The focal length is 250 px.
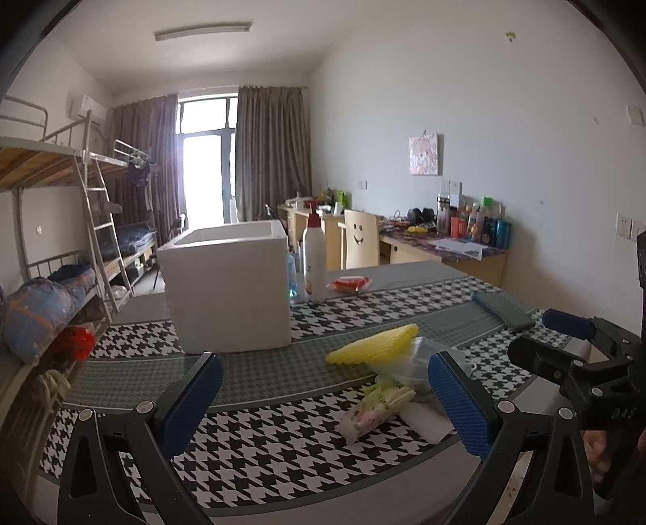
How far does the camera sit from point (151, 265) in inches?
110.12

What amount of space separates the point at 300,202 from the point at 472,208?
6.945 ft

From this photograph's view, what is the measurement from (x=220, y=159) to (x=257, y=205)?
3.248 ft

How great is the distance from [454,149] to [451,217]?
0.47 meters

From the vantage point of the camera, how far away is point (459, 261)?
2.711 ft

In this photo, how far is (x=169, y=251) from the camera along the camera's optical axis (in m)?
0.26

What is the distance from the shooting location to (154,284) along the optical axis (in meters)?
2.46

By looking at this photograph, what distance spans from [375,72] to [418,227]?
1666 mm

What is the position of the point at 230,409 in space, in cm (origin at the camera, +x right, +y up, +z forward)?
(-10.3, -14.0, 23.3)

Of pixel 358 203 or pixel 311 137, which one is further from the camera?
pixel 311 137

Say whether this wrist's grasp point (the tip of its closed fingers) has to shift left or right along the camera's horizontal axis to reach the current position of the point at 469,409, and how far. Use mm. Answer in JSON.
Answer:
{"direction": "right", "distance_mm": 49}

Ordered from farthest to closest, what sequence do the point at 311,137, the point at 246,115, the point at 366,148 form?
the point at 311,137, the point at 246,115, the point at 366,148

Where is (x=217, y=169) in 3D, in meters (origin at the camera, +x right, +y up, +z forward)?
(-1.646, 1.725, 3.304)

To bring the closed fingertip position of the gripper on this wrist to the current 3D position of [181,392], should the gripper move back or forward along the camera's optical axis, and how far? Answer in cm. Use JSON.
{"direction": "back", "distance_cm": 6.1}

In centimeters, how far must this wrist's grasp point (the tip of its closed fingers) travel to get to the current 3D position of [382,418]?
12.5

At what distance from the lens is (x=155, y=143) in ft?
8.55

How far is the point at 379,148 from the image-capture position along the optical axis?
195.8cm

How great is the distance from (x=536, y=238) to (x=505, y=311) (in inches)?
33.67

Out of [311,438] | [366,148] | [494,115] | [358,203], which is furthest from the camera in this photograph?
[358,203]

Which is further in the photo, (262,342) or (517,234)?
(517,234)

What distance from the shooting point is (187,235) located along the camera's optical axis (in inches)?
13.41

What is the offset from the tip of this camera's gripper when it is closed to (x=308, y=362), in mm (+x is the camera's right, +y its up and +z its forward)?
(-22, -72, 189)

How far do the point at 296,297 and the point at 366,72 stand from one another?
252.0cm

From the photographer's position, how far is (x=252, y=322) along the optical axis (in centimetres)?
32.1

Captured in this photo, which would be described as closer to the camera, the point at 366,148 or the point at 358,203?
the point at 366,148

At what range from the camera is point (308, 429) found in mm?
216

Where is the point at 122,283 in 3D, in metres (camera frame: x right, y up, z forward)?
(-2.082, -0.014, 1.940)
